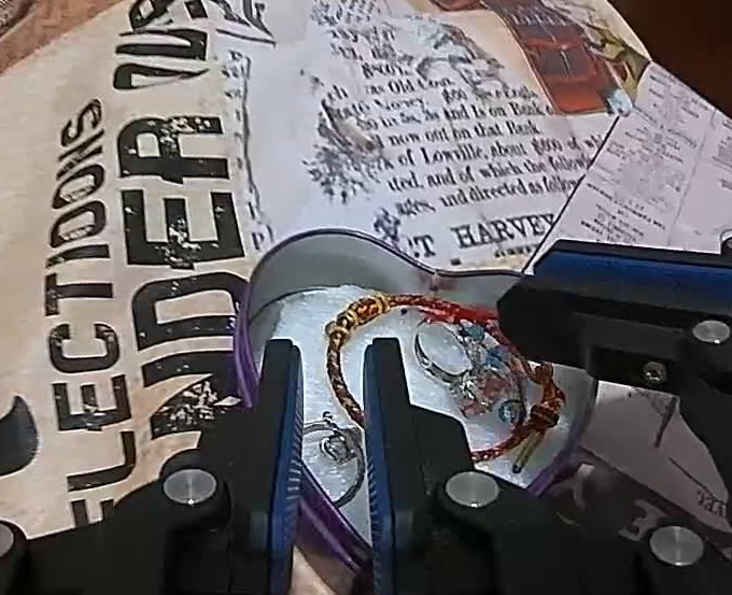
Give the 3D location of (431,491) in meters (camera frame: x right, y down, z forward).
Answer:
(0.009, 0.026, 0.086)

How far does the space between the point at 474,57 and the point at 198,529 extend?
27.5 cm

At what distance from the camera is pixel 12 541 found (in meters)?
0.069

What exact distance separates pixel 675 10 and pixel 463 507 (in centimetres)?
198.4

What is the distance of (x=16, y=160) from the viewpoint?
0.239 meters

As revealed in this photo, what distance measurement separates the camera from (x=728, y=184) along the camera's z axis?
0.282 metres

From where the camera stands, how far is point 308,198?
0.240 metres

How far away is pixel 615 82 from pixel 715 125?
0.061 m

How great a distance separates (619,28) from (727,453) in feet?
1.879

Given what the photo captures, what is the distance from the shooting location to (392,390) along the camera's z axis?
0.111m

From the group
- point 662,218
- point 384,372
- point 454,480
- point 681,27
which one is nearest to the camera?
point 454,480

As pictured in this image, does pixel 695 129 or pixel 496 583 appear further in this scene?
pixel 695 129

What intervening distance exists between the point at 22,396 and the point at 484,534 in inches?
6.01

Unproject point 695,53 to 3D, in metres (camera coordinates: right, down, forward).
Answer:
(0.902, -0.625, 1.538)

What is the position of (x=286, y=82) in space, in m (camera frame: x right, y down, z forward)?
(-0.033, -0.089, 0.262)

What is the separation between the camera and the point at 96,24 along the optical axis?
1.006 ft

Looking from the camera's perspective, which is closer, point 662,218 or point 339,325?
point 339,325

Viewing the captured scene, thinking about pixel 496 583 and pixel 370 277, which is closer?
pixel 496 583

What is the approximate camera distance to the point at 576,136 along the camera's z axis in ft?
0.947

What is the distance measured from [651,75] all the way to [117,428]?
31.8cm

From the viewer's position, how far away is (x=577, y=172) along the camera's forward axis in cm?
27.4

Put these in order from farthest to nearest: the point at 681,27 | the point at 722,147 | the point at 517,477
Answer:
1. the point at 681,27
2. the point at 722,147
3. the point at 517,477

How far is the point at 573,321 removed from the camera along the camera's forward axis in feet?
0.421
